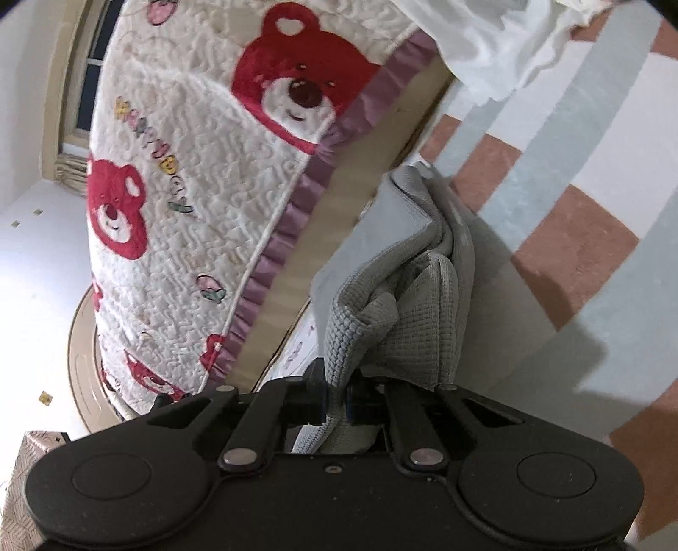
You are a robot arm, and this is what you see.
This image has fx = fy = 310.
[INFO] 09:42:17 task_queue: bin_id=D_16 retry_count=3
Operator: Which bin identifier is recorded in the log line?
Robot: The recorded bin identifier is D_16.
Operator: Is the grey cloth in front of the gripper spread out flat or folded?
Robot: Folded over
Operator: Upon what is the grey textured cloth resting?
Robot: On the checked fabric surface
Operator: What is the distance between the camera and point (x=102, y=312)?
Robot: The z-distance from the camera to point (x=102, y=312) is 74.1cm.
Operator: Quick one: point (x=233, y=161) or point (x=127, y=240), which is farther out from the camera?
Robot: From the camera's viewpoint, the farther of point (x=127, y=240) and point (x=233, y=161) is point (x=127, y=240).
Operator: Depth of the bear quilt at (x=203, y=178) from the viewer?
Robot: Seen from the camera, the bear quilt at (x=203, y=178) lies at a depth of 46.5cm.
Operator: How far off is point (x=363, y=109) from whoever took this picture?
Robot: Point (x=363, y=109) has a depth from the camera of 35.9cm.
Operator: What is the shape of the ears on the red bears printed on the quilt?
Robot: The ears of the printed bears are rounded.
